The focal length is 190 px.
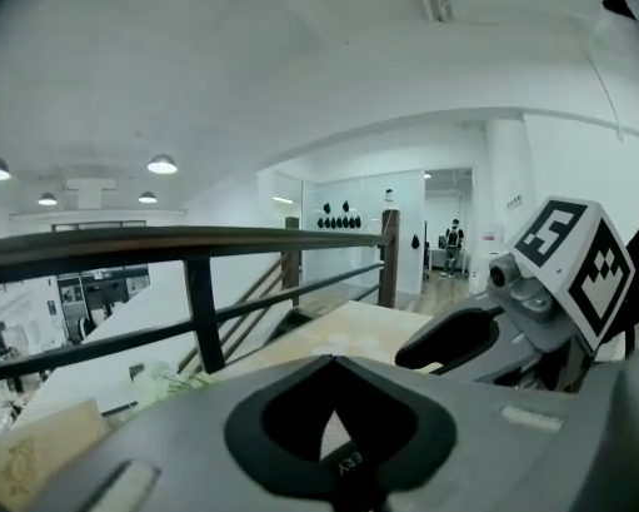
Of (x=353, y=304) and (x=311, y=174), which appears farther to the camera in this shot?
(x=311, y=174)

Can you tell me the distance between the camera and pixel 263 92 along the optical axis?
2420mm

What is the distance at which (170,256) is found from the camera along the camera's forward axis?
34.9cm

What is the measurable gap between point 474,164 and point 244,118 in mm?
3995

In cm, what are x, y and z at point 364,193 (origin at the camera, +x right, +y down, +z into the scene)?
(94.3, -133.3, 381.2)

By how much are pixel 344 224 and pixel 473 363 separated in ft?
13.666

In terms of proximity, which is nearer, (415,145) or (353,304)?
(353,304)

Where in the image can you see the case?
[348,472]

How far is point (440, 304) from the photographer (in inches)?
104.70

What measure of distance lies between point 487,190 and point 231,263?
13.100 feet

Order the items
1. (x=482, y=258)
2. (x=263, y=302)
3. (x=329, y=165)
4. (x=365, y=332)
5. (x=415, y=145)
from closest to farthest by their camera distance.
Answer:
(x=365, y=332) < (x=263, y=302) < (x=482, y=258) < (x=415, y=145) < (x=329, y=165)

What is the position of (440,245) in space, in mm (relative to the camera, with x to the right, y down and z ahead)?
(2729, -243, 3769)

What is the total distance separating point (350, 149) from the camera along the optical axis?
12.290ft

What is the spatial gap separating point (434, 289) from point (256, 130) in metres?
4.330

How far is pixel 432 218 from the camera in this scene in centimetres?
378.9

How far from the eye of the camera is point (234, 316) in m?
0.497

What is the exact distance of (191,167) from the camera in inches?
153.18

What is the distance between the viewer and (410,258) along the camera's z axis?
10.970 ft
